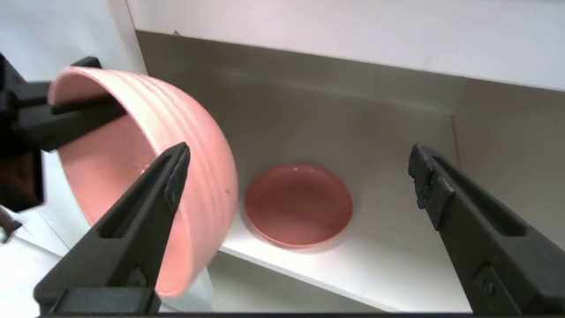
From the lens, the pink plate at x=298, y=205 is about 43.1 centimetres away.
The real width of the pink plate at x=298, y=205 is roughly 16.0 centimetres.
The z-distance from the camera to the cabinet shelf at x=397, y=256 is 36.6 centimetres.
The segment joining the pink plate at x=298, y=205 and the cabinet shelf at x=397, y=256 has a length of 14.9 centimetres.
